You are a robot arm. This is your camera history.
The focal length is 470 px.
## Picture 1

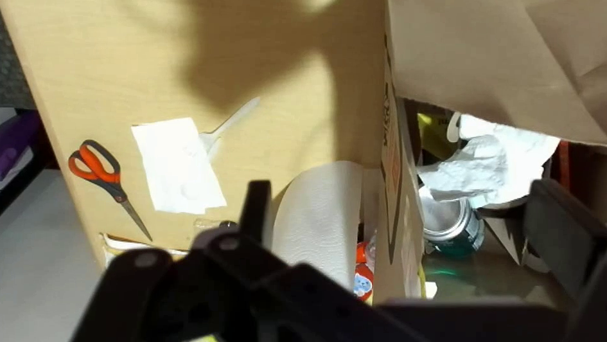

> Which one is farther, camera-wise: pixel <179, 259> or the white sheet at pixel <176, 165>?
The white sheet at pixel <176, 165>
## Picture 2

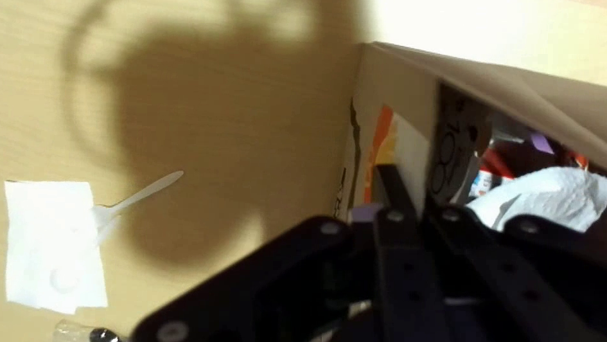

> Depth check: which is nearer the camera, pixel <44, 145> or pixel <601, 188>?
Pixel <601, 188>
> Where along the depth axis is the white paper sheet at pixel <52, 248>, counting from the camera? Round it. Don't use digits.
Fifty-nine centimetres
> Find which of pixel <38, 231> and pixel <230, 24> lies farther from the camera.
Pixel <38, 231>
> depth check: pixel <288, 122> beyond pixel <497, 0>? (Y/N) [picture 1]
Y
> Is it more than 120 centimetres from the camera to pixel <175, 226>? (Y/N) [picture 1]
N
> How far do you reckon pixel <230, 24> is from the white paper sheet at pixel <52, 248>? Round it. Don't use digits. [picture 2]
Thirty-five centimetres
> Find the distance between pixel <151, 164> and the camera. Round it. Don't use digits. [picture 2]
Fifty-four centimetres
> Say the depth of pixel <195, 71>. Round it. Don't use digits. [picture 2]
Fifty centimetres
